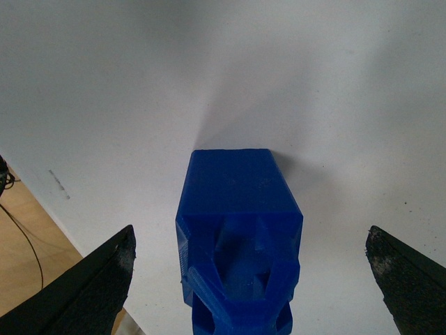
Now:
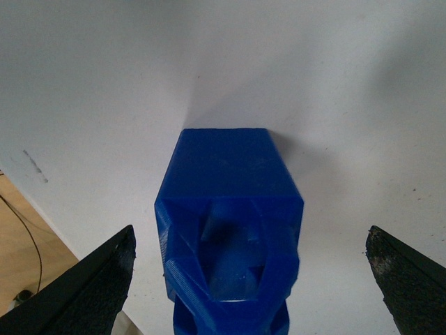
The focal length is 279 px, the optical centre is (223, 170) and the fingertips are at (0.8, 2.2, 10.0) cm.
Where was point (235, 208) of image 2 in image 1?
[244, 222]
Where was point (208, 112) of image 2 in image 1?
[217, 135]
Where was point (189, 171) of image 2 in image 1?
[203, 190]
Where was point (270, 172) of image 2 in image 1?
[273, 190]
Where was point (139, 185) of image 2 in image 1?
[153, 201]
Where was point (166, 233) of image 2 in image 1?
[185, 244]
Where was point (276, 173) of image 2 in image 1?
[278, 191]
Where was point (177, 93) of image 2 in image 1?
[189, 119]
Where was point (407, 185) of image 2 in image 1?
[398, 198]
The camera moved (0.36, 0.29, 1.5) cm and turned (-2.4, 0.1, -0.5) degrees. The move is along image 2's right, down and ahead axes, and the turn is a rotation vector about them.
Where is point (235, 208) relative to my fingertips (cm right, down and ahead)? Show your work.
Same point in image 1: (244, 222)
Lens distortion: small
Corrected for the turn = (244, 222) rotated by (2.4, -0.1, 0.5) degrees = (243, 210)
Shift in x = 243 − 235 = 8 px, too small to triangulate
Estimated depth ≈ 8.6 cm
Right of the camera = (x − centre x) × depth / focal length = (235 − 223) × 8.6 / 279 = 0.4 cm
Down from the camera = (y − centre y) × depth / focal length = (208 − 170) × 8.6 / 279 = 1.2 cm
Offset = (right, down, depth) − fingertips = (0.4, 1.2, 8.6) − (0.8, 2.2, 10.0) = (-0.4, -1.0, -1.4) cm
Between the fingers? maybe
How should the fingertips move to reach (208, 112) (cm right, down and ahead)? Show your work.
Same point in image 1: (217, 135)
Lens distortion: small
Corrected for the turn = (217, 135) rotated by (2.4, -0.1, 0.5) degrees = (217, 123)
Shift in y = 123 − 112 = 11 px
Pixels from centre = 123 − 170 = -47 px
Depth = (focal length × move down − pixels from centre × move ahead) / shift = (279 × 0.29 − (-47) × 1.5) / 11 = (80.91 − (-70.5)) / 11 = 151.41 / 11 = 13.8 cm
Right of the camera = (x − centre x) × depth / focal length = (208 − 223) × 13.8 / 279 = -0.7 cm
Down from the camera = (y − centre y) × depth / focal length = (112 − 170) × 13.8 / 279 = -2.9 cm
Offset = (right, down, depth) − fingertips = (-0.7, -2.9, 13.8) − (0.8, 2.2, 10.0) = (-1.5, -5.1, 3.8) cm
Between the fingers? no
